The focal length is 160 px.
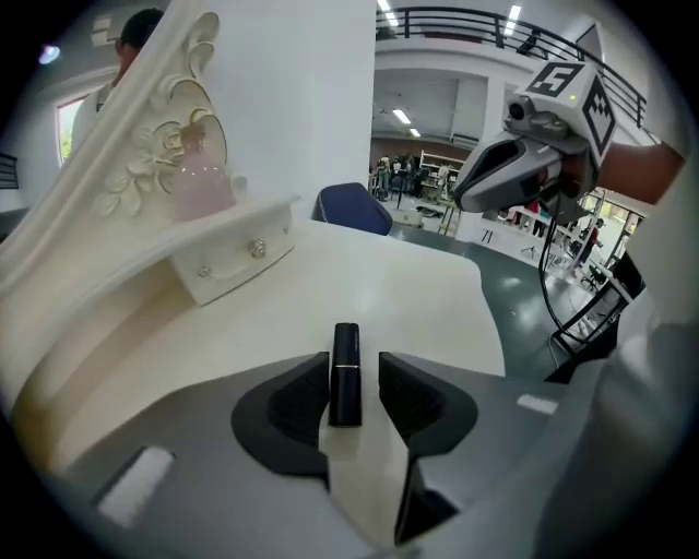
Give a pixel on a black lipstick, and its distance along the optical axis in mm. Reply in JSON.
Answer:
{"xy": [345, 371], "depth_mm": 101}

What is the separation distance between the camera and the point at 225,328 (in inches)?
5.42

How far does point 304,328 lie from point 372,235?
0.781 ft

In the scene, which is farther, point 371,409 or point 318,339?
point 318,339

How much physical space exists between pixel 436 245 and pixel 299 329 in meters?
2.308

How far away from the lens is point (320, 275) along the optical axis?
8.44 inches

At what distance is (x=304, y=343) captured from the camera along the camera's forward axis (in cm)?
13.6

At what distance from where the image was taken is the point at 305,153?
377mm

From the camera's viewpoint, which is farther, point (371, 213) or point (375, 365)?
point (371, 213)

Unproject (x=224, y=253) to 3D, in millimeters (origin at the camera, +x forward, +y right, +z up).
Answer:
(155, -142, 25)

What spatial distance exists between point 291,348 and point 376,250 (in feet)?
0.665

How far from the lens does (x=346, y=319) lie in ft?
0.527

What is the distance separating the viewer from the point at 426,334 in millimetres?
149

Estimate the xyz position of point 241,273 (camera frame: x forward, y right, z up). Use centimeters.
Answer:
(18.2, -13.7, 0.3)

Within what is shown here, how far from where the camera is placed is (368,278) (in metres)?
0.214

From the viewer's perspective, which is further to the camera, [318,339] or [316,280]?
[316,280]

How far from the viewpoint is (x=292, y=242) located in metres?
0.262

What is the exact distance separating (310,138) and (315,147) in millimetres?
35
